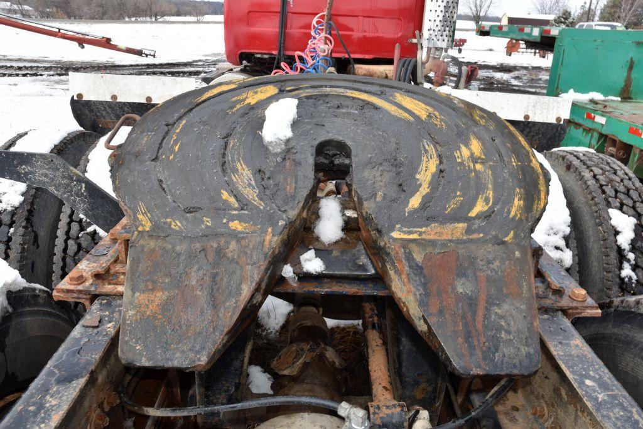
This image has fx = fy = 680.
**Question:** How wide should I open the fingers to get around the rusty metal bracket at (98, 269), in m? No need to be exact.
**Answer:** ~0.1 meters.

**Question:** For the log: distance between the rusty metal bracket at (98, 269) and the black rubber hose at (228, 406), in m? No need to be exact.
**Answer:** ~0.4 meters.

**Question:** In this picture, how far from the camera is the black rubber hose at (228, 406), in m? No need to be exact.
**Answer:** ~1.3 meters.

